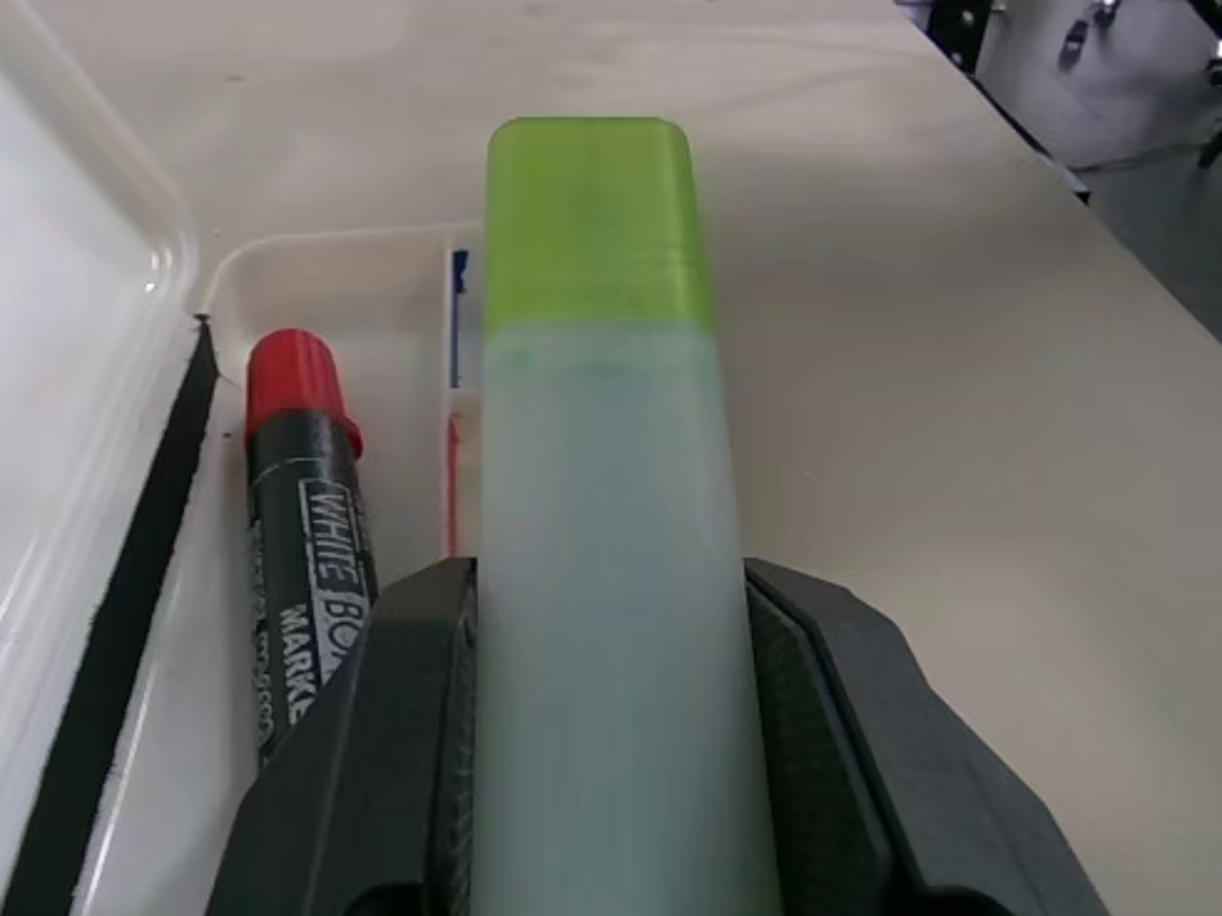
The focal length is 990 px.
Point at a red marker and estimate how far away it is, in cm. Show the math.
Location: (307, 556)
Edge pixels: (251, 546), (368, 541)
Size in the image = sqrt((368 - 251)^2 + (546 - 541)^2) = 117 px
Actual size: about 1.7 cm
Depth = focal length * actual size / size in the image = 990 * 1.7 / 117 = 14.4 cm
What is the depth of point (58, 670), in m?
0.128
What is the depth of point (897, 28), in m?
0.322
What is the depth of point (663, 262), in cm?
10.7
